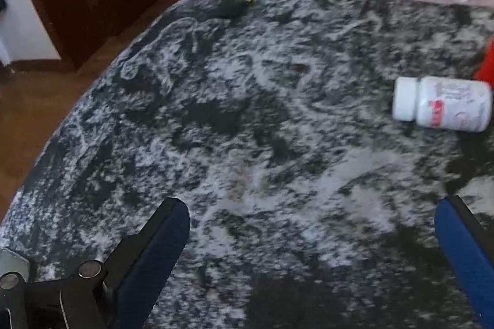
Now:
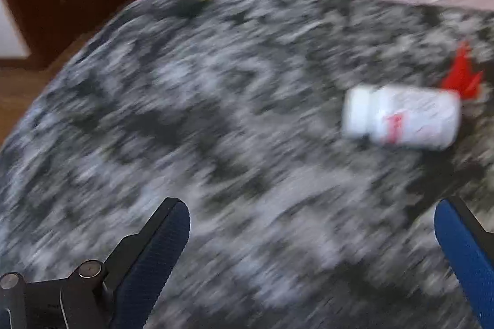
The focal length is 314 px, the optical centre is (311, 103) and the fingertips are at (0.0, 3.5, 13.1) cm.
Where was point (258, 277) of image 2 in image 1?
[320, 244]
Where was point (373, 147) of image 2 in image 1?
[417, 131]
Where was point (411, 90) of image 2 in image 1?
[449, 80]
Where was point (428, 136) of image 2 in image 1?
[466, 120]
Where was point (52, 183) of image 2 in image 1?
[110, 170]
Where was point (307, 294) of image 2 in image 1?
[366, 257]
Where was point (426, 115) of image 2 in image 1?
[463, 102]
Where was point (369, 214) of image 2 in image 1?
[415, 189]
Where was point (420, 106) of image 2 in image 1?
[457, 94]
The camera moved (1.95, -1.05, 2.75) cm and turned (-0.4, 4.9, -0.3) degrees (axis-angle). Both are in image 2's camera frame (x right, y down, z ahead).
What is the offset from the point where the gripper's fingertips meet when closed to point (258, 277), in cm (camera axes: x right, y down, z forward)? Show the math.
Match in image 1: (320, 244)
Lens distortion: too large to triangulate
Depth by eye ~ 15.7 cm
Right of the camera ~ -3.1 cm
Down from the camera ~ 9.9 cm
From the fingertips = (right, down, depth) - fingertips = (-3.1, 9.9, 15.7) - (0.0, 3.5, 13.1) = (-3.1, 6.4, 2.6) cm
Would closing now pinch that exact spot? no
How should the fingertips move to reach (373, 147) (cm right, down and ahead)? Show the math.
Match in image 1: (417, 131)
Lens distortion: small
Without the rotation = (417, 131) rotated by (0.4, -4.9, 0.3) degrees = (388, 129)
Disparity in y = 129 - 147 = -18 px
Pixels from centre = 129 - 103 = 26 px
Depth = (focal length * move down - pixels from centre * move ahead) / disparity = (314 * (-1.05) - 26 * 2.75) / (-18) = (-329.7 - 71.5) / (-18) = -401.2 / (-18) = 22.3 cm
Right of the camera = (x - centre x) * depth / focal length = (373 - 311) * 22.3 / 314 = 4.4 cm
Down from the camera = (y - centre y) * depth / focal length = (147 - 103) * 22.3 / 314 = 3.1 cm
From the fingertips = (right, down, depth) - fingertips = (4.4, 3.1, 22.3) - (0.0, 3.5, 13.1) = (4.4, -0.4, 9.2) cm
Would closing now pinch that exact spot? no
